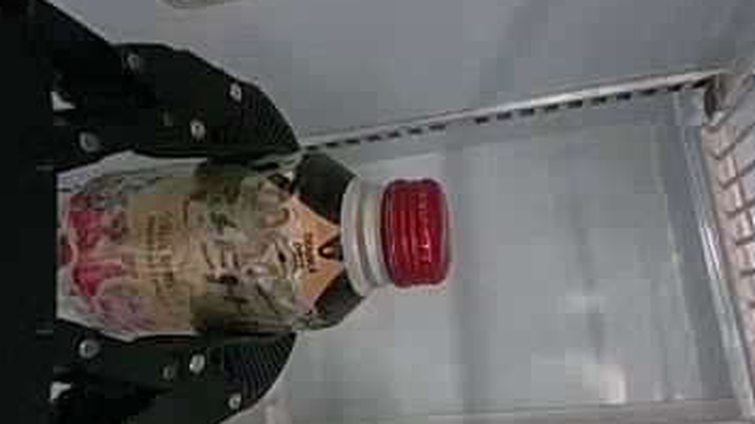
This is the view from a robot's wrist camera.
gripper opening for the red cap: 2.0 centimeters
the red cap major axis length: 3.2 centimeters
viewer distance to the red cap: 13.9 centimeters
